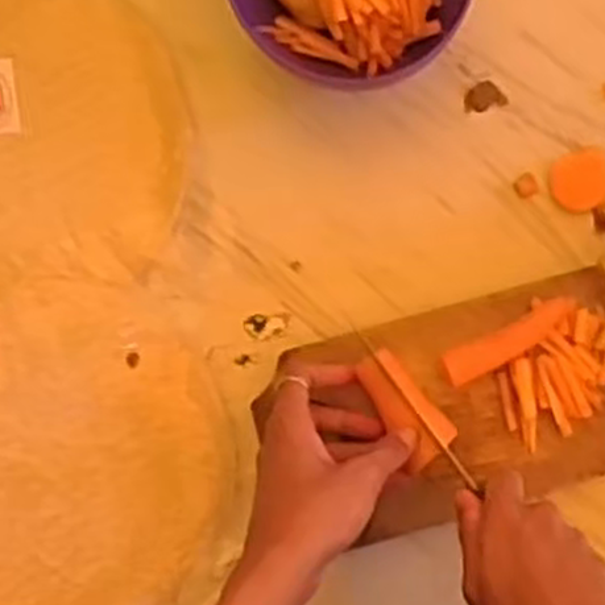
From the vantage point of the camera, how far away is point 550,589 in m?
0.500

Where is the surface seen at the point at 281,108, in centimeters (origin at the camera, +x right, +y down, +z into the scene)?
(-1.3, -12.7, 68.8)

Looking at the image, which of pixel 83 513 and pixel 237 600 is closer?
pixel 237 600

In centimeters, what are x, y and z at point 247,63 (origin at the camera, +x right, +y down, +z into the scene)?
(-3.5, -15.6, 69.1)

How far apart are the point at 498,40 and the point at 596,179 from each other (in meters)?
0.116

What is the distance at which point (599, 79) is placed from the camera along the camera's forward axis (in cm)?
68.6

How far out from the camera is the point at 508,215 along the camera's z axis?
0.678m

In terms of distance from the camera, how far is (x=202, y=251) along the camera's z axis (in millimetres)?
678

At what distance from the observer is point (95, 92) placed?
0.697 meters

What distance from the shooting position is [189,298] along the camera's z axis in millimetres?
676

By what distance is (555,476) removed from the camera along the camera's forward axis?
636mm

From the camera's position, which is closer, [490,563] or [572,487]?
[490,563]

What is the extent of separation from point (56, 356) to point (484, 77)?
0.338 metres

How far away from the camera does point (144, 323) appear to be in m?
0.672

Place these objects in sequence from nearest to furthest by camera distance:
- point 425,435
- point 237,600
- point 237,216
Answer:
1. point 237,600
2. point 425,435
3. point 237,216

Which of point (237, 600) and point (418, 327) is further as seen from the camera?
point (418, 327)

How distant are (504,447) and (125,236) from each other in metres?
0.280

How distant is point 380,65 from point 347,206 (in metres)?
0.094

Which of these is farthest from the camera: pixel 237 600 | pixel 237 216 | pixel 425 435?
pixel 237 216

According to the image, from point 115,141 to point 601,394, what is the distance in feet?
1.168

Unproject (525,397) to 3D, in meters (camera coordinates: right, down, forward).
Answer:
(0.143, 0.061, 0.638)

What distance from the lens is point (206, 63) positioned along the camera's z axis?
2.281ft
